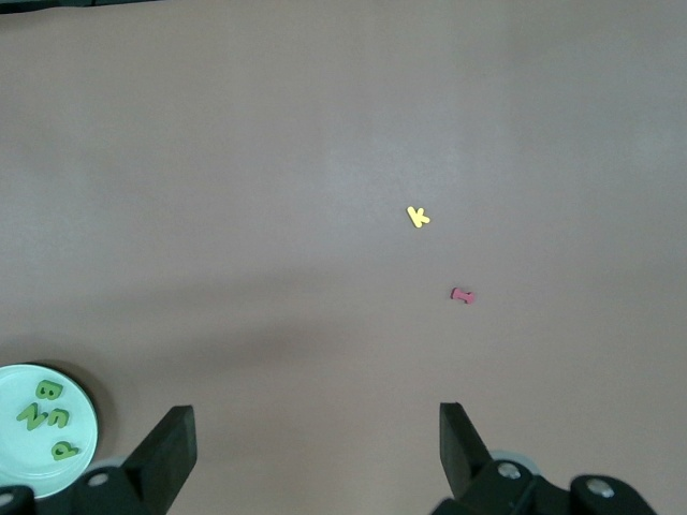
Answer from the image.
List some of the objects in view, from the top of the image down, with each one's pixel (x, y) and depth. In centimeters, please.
- green letter: [47, 390], 59.8 cm
- green letter: [30, 413], 60.0 cm
- green letter: [59, 416], 60.2 cm
- white round plate: [48, 425], 60.8 cm
- green letter: [61, 450], 60.9 cm

